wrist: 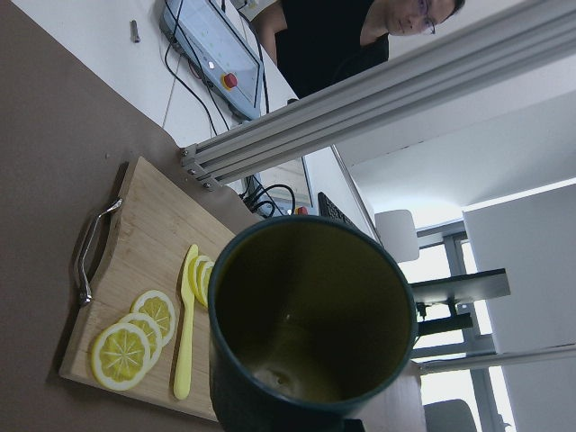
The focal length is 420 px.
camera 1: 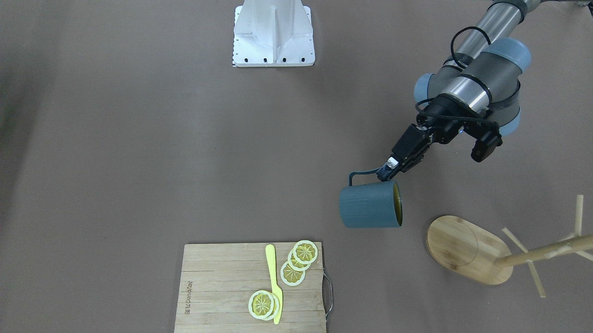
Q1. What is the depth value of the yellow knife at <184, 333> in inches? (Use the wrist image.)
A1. 17.6 inches.

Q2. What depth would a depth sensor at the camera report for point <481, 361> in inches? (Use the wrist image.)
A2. The depth is 54.3 inches.

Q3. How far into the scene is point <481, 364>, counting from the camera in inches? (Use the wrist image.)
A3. Somewhere near 54.2 inches.

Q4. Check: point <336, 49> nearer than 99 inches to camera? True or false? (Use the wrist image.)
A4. True

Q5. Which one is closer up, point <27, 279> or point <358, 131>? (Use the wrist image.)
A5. Going with point <27, 279>.

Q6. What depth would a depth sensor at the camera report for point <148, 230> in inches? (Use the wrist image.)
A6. Somewhere near 17.7 inches.

